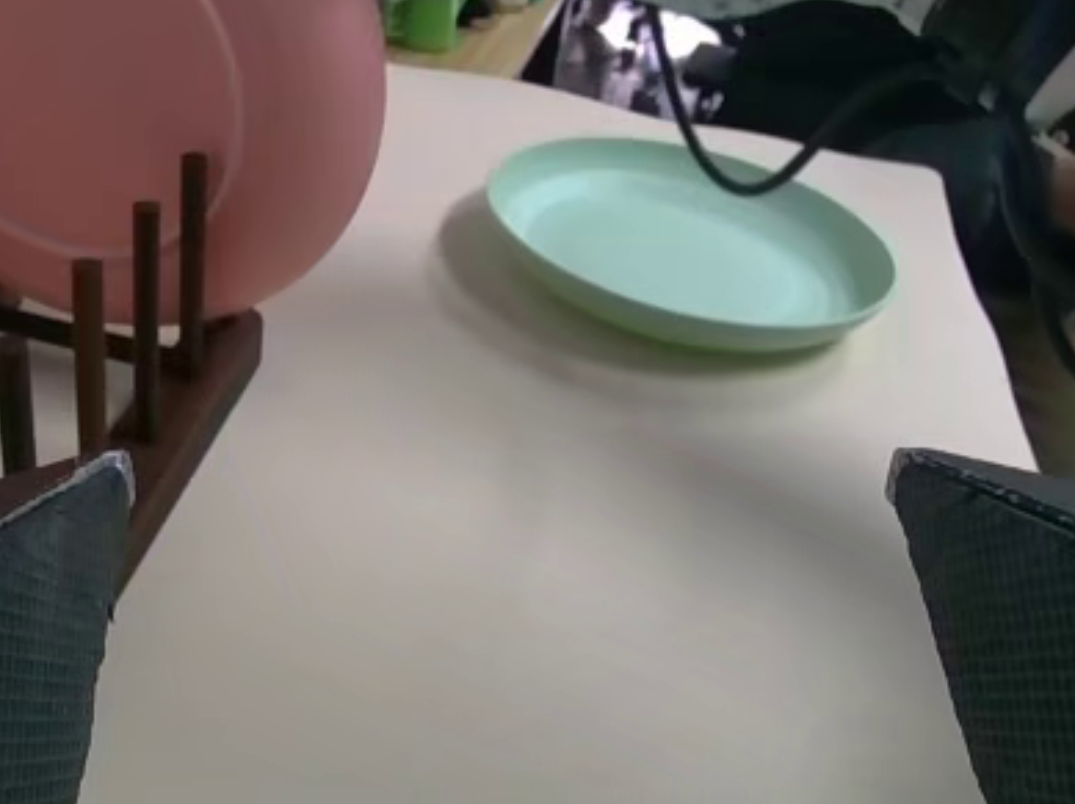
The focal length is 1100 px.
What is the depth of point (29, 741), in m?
0.077
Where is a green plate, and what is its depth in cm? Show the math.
Position in the image: (623, 225)
Endpoints: (491, 186), (876, 308)
Size in pixels = √((876 - 491)² + (308 - 186)²) = 404 px
Real size ≈ 18.7 cm
Depth = focal length × real size / size in pixels = 1100 × 18.7 / 404 = 50.9 cm
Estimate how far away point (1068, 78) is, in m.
0.302
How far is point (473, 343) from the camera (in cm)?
44.2
